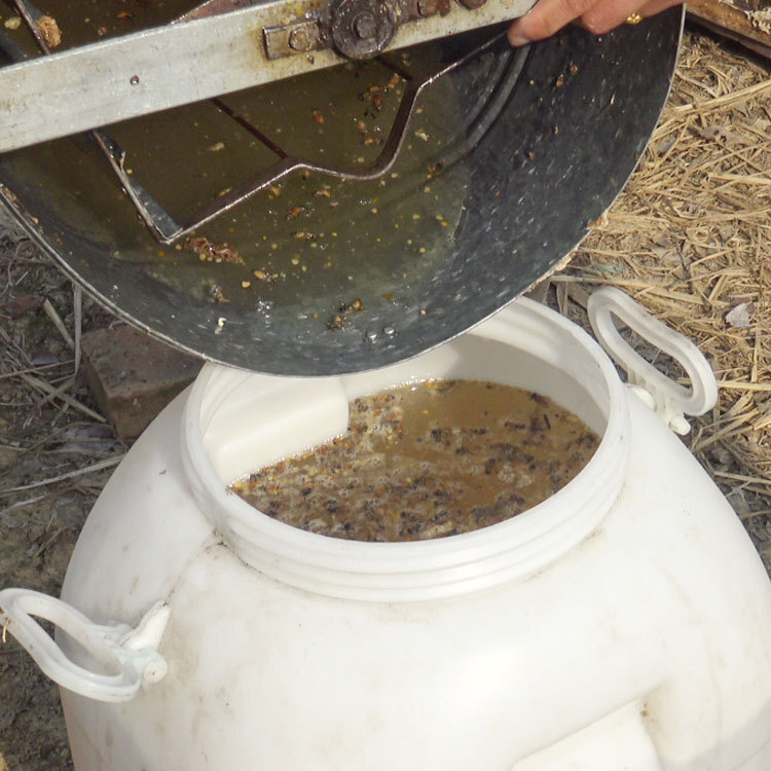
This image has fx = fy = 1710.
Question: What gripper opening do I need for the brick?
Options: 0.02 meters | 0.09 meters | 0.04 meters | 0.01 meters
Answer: 0.09 meters

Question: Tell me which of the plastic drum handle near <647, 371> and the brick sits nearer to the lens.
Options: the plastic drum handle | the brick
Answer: the plastic drum handle

